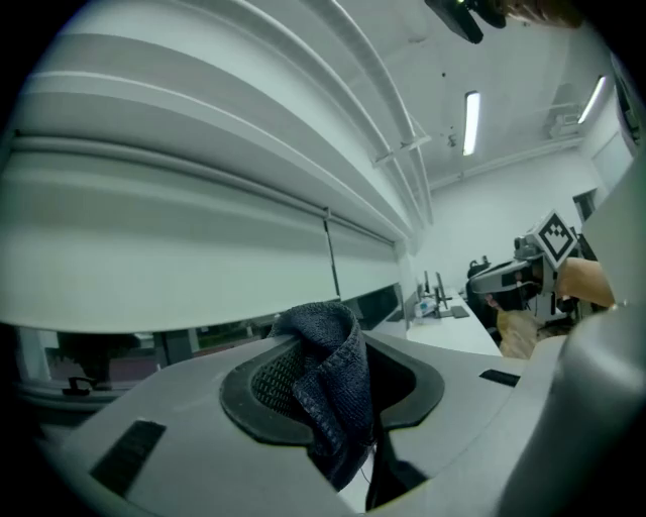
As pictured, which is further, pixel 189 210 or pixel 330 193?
pixel 330 193

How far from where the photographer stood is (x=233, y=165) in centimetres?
53.8

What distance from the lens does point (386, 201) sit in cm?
151.2

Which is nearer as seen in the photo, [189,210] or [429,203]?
[189,210]

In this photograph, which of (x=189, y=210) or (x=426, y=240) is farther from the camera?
(x=426, y=240)

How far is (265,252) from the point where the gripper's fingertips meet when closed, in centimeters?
61.6

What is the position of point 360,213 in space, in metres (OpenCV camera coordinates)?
(0.280, -0.378, 1.260)

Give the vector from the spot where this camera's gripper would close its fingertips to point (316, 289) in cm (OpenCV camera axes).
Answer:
(-7.2, 12.2, 71.9)

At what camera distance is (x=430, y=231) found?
9.350ft

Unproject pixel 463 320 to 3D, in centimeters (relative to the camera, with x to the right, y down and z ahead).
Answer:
(116.7, 54.3, 100.1)

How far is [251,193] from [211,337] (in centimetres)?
64.3

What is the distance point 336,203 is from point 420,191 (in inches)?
42.07

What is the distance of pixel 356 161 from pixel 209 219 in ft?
3.480

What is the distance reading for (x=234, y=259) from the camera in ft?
1.746

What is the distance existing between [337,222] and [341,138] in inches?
24.76

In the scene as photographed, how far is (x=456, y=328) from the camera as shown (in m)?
0.916

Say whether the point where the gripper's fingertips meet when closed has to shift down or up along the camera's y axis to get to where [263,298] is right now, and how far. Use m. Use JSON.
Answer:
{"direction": "down", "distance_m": 0.113}

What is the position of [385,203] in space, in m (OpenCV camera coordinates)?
(0.616, -0.587, 1.544)

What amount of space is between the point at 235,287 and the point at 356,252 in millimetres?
1031

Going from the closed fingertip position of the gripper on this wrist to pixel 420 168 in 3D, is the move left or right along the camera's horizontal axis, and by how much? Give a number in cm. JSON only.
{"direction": "right", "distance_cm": 75.7}

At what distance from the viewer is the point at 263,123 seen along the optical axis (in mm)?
551

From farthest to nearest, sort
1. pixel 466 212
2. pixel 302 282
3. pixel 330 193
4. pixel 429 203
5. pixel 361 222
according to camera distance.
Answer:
1. pixel 466 212
2. pixel 429 203
3. pixel 361 222
4. pixel 330 193
5. pixel 302 282

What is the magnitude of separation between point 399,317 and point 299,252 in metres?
0.570

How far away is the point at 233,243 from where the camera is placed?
1.785 feet

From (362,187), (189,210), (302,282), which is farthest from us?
(362,187)

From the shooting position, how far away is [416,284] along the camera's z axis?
93.21 inches

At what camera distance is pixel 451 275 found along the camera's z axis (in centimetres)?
254.0
